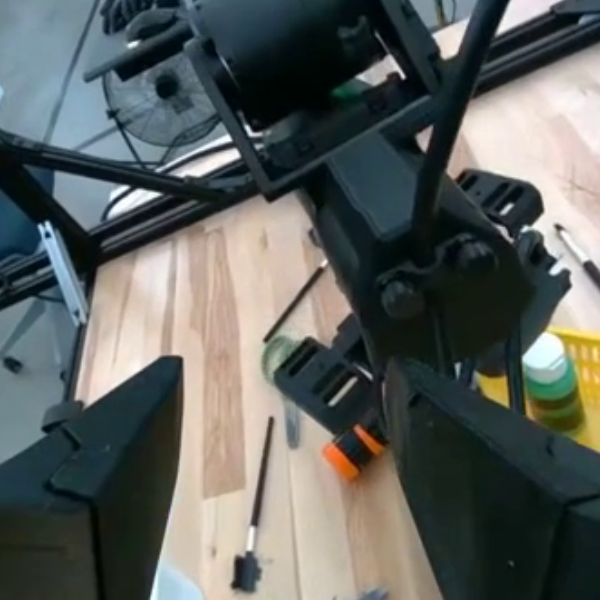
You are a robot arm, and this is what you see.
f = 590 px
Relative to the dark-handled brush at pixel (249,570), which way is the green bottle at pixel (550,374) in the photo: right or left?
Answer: right
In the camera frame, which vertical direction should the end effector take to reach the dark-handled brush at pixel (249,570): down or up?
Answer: down
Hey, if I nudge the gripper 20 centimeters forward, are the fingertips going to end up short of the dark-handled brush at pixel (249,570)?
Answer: Yes
